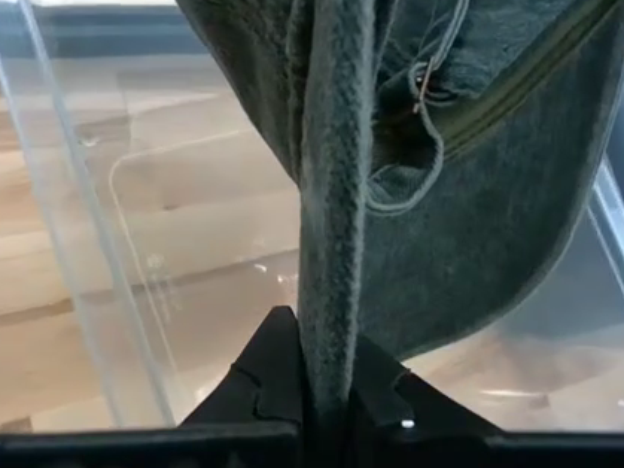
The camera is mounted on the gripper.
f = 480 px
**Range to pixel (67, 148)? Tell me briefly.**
Pixel (67, 148) sits about 27.6 centimeters away.

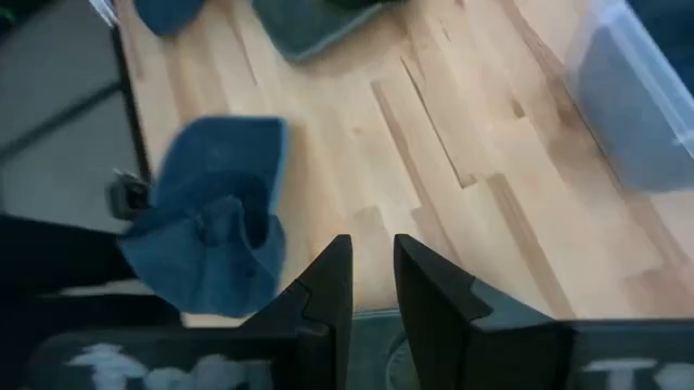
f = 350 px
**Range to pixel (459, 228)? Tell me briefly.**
Pixel (459, 228) sits about 36.1 centimeters away.

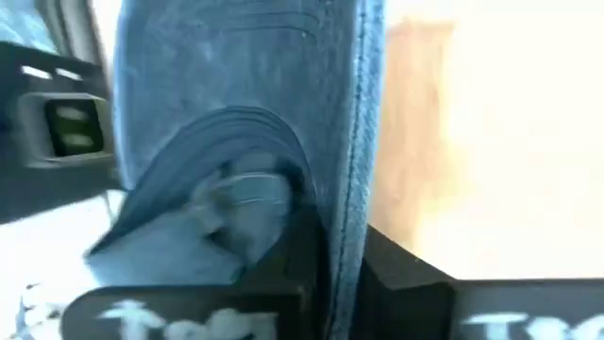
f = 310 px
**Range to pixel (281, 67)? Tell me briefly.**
Pixel (281, 67) sits about 15.4 centimeters away.

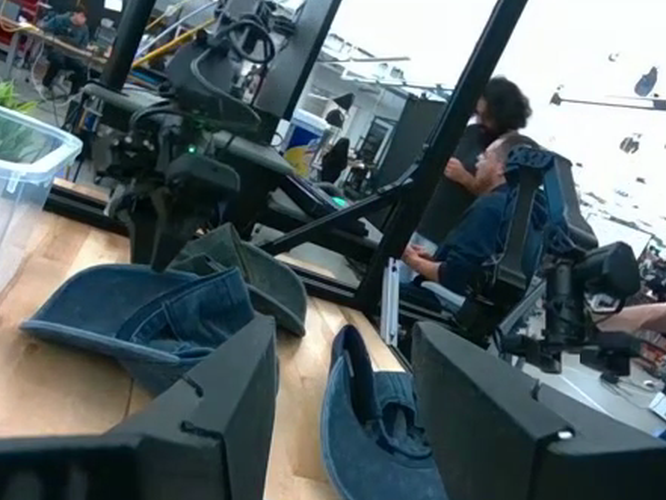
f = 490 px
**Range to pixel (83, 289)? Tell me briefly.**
Pixel (83, 289) sits about 42.8 centimeters away.

